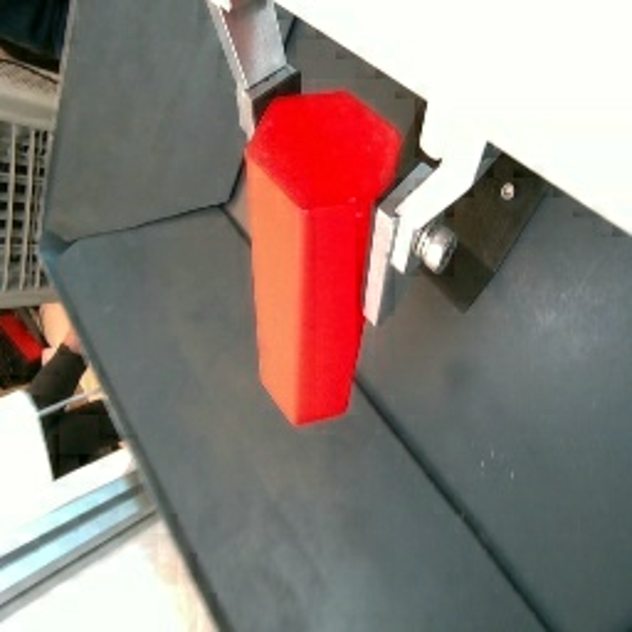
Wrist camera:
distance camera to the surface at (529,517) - 325 millimeters
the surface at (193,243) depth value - 487 millimeters
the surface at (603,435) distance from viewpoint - 292 millimeters
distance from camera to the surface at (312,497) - 365 millimeters
